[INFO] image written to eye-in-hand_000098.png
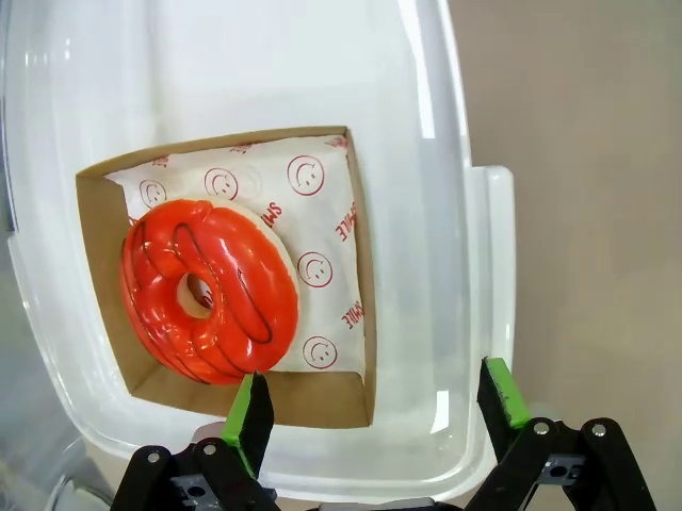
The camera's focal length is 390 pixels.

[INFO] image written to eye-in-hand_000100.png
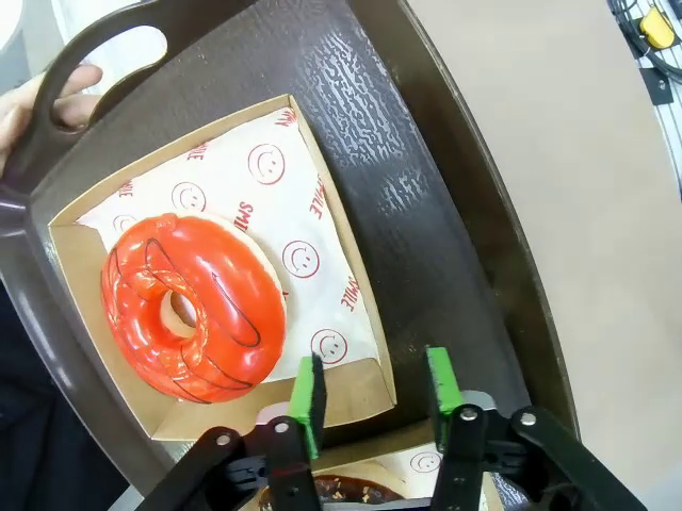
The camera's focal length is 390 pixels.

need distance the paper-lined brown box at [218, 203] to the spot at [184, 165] 2.4 cm
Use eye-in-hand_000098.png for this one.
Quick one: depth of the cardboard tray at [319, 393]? 18.5 cm
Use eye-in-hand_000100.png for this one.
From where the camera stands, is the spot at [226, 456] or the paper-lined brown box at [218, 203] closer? The spot at [226, 456]
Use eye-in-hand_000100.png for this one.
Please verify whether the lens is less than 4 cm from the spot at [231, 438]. No
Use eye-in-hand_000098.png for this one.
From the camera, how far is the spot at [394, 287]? 17.6 cm
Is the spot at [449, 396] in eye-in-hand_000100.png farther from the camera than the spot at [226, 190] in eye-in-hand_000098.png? No
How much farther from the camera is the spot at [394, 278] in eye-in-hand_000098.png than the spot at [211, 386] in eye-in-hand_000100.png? 2.9 cm
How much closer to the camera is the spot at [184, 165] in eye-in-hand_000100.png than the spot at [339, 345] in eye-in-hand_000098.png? 3.5 cm
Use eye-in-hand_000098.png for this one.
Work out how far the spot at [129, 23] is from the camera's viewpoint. 16.3 cm
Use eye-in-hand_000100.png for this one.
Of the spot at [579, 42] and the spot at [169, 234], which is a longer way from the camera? The spot at [579, 42]
